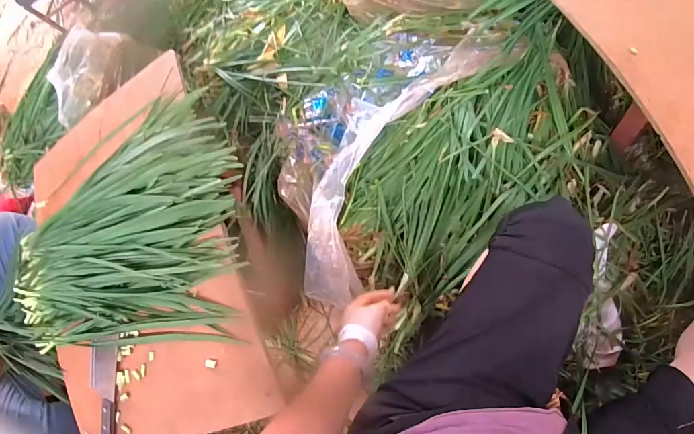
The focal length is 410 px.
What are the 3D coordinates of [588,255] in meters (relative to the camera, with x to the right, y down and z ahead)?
(0.305, 0.044, 0.455)

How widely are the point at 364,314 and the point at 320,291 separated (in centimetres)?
17.7

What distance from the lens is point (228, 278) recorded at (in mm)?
524

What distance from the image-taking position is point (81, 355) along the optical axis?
1.841 feet

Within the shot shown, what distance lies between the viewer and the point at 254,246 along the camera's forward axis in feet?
2.905

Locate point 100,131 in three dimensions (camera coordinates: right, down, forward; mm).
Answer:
(-465, -171, 675)

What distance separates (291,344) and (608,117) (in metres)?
0.901

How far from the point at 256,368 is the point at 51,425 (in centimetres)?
54.6

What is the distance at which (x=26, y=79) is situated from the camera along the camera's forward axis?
1.596m

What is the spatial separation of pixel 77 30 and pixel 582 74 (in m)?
1.228

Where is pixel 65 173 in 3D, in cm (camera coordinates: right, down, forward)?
(-54.1, -9.4, 66.3)

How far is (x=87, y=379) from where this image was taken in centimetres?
55.1

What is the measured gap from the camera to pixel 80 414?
1.812 ft

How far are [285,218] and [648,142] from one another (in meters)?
0.787

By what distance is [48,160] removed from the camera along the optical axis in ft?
2.314

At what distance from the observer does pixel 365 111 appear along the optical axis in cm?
77.1

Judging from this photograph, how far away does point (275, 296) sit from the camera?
905mm
